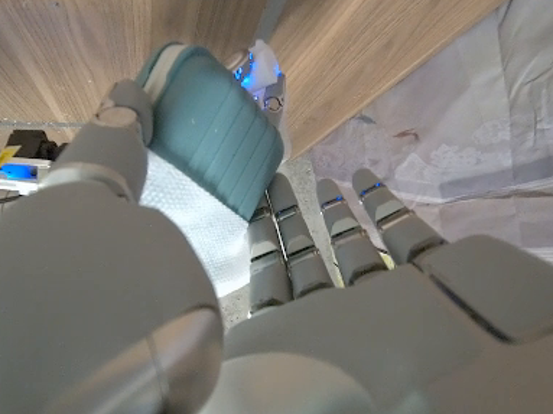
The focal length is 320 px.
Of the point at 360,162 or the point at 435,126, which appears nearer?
the point at 435,126

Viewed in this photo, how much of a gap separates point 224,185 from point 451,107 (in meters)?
0.420

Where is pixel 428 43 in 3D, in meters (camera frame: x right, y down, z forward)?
(0.204, -0.201, 0.438)

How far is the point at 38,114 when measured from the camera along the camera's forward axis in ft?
1.579

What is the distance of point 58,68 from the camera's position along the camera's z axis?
1.260 ft

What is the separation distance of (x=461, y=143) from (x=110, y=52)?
44.7 cm

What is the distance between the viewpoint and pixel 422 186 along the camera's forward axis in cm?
48.9

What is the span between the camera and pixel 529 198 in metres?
0.350

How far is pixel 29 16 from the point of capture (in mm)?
305

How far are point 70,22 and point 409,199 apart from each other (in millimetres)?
485

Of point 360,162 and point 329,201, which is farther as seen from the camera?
point 360,162

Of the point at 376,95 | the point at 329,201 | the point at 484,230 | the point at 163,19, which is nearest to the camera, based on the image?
the point at 329,201

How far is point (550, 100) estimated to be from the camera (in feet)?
1.092

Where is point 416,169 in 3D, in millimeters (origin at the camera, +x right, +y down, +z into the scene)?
(215, -53, 497)

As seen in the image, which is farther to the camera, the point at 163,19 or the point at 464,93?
the point at 464,93

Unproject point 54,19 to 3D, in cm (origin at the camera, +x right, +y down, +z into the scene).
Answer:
(-21.7, -16.8, 31.2)

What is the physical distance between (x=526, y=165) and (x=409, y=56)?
0.679 feet

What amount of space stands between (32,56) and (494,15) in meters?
0.541

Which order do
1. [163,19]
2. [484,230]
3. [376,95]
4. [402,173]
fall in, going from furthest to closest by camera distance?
[376,95] > [402,173] > [484,230] > [163,19]

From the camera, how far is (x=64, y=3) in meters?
0.297

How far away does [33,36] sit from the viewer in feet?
1.086

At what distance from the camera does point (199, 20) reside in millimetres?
340

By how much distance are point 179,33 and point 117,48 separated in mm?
75
